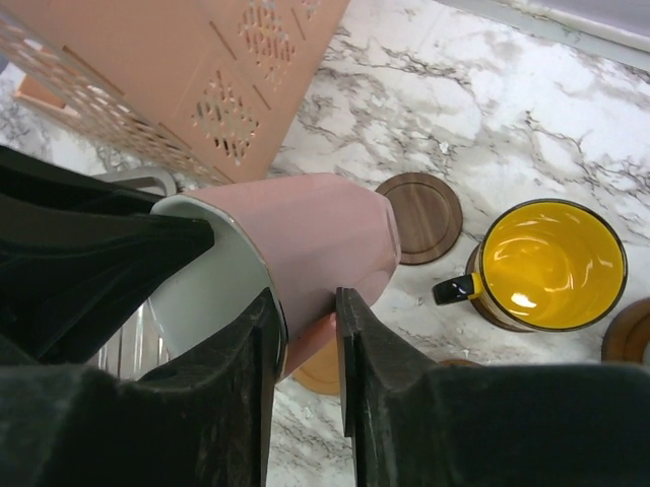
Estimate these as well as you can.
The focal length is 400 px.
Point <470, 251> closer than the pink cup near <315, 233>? nope
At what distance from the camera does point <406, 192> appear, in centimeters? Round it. Somewhere near 38 cm.
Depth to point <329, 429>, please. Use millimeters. It's about 358 mm away.
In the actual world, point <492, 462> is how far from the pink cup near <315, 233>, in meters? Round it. Somewhere around 0.12 m.
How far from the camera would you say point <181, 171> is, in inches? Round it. Around 17 in.
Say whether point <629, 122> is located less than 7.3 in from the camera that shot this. nope
